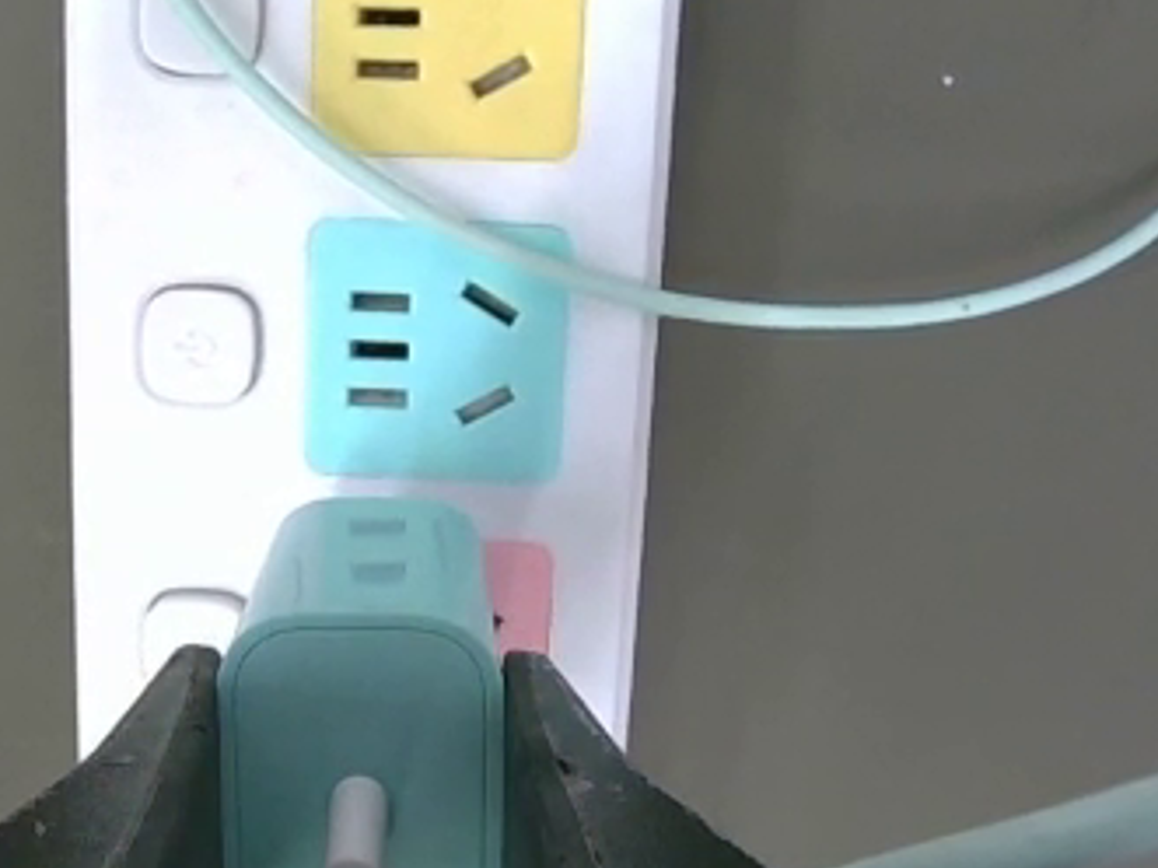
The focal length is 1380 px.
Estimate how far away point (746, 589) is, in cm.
21.6
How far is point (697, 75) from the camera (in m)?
0.199
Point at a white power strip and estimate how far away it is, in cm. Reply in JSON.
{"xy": [194, 208], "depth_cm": 17.9}
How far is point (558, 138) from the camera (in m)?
0.172
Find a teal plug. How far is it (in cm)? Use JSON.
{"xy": [358, 670], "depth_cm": 12.7}
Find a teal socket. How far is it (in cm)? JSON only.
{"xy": [435, 344], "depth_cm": 17.9}
